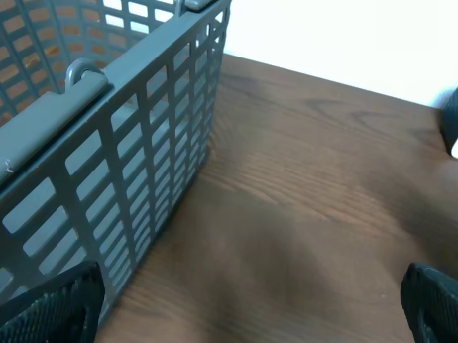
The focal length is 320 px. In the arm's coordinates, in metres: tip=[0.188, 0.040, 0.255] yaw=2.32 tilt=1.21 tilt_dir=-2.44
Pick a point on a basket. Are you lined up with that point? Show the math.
Basket: at (57, 194)
Spot straight below the gripper: below the image
Gap right in the image ≈ -0.087 m
Gap up in the image ≈ 0.052 m
Image right, in the arm's axes = (cos(yaw), sin(yaw)) = (cos(2.32), sin(2.32)) = (-0.681, 0.732)
Image up, in the arm's axes = (-sin(yaw), cos(yaw)) = (-0.732, -0.681)
Move = gap right * image right + gap up * image up = -0.087 * (-0.681, 0.732) + 0.052 * (-0.732, -0.681) = (0.021, -0.099) m
Goal = tip + move = (0.188, 0.040) + (0.021, -0.099) = (0.209, -0.059) m
Distance to move = sqrt(0.021^2 + (-0.099)^2) = 0.101 m
Lined up (within 0.02 m)? 0.101 >= 0.02, so no
